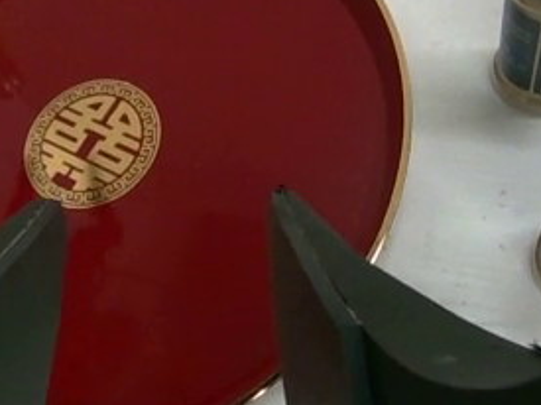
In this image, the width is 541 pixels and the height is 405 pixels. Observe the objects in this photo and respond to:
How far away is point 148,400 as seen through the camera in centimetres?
31.3

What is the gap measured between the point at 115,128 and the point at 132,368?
0.12m

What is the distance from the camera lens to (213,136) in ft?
1.17

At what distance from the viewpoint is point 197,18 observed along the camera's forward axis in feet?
1.27

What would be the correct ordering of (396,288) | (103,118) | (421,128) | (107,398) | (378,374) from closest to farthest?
(378,374) < (396,288) < (107,398) < (421,128) < (103,118)

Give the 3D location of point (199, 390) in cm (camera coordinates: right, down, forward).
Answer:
(-2.8, 7.3, 31.1)

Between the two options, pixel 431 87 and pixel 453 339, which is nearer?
pixel 453 339

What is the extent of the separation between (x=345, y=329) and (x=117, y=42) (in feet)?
1.08

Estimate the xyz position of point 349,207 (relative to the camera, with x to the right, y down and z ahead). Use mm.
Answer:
(32, 1, 330)

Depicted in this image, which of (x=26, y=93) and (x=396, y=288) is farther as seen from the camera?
(x=26, y=93)

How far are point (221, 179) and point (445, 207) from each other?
0.10 meters

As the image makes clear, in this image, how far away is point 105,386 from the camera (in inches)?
12.54

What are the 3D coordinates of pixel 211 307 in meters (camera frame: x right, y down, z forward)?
(-0.025, 0.042, 0.323)

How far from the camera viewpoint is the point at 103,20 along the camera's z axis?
0.40 metres

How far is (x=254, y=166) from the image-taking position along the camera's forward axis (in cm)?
34.6

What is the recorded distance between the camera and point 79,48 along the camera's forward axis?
393 millimetres

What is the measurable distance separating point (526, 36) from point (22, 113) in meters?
0.24

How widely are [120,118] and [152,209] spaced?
5.3 centimetres

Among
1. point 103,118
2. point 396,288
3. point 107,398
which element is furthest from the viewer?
point 103,118

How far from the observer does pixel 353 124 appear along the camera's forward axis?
34.6cm

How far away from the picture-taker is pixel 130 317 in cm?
32.8

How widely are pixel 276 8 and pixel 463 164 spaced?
0.393 ft
